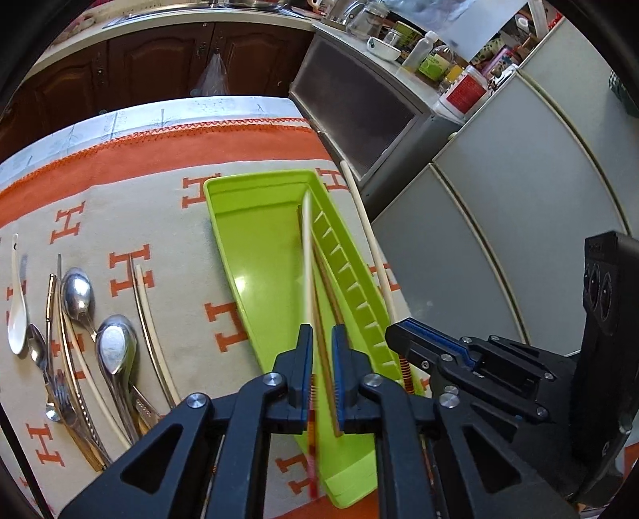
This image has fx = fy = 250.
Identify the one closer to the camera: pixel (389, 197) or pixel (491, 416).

Pixel (491, 416).

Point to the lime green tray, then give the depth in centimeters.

(255, 255), 23 centimetres

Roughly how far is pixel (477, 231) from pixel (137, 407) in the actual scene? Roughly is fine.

62 centimetres.

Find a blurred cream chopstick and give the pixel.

(307, 255)

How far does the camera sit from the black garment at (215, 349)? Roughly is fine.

Not in this picture.

